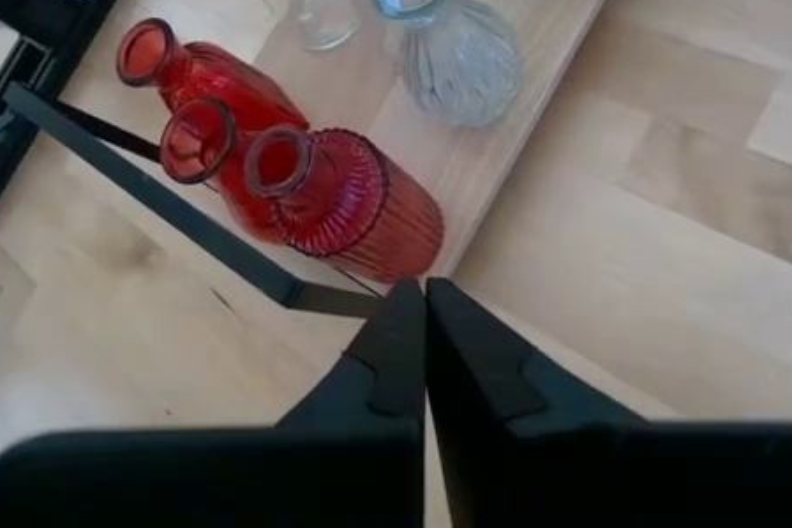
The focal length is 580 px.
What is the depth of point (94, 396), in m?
0.438
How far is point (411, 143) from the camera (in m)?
0.336
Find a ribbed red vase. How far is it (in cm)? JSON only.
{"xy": [358, 216], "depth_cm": 25.2}
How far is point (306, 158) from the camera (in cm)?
23.2
